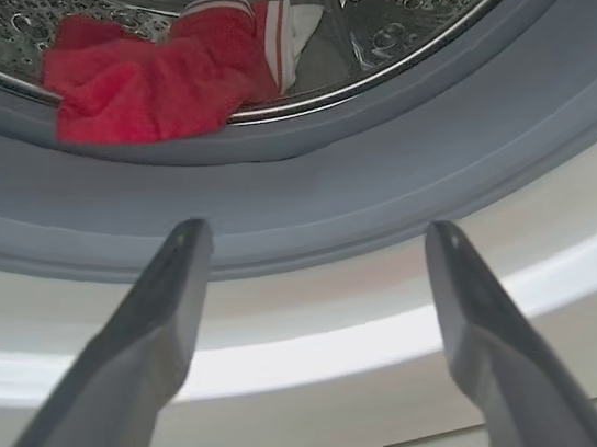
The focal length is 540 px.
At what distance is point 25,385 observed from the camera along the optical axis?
243 mm

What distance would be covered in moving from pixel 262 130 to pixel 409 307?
109 millimetres

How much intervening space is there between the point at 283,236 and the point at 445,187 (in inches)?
2.36

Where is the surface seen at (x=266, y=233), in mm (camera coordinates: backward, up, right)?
(-196, -4, -11)

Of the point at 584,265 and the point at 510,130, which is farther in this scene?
the point at 584,265

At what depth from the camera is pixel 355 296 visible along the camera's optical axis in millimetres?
244

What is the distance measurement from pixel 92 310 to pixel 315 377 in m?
0.104

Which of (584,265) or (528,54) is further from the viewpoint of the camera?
(584,265)

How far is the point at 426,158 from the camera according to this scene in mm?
180

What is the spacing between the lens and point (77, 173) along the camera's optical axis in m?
0.202

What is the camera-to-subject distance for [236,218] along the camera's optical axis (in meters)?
0.200

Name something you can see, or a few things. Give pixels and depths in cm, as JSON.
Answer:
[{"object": "drum garment", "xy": [144, 87], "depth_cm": 19.5}]

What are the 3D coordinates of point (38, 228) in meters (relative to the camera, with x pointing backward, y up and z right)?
(-0.188, -0.002, -0.087)

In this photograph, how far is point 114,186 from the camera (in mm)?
204

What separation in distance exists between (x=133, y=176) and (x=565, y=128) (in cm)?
15.5

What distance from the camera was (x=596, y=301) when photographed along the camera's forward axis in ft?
0.793

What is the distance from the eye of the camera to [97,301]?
0.223 meters
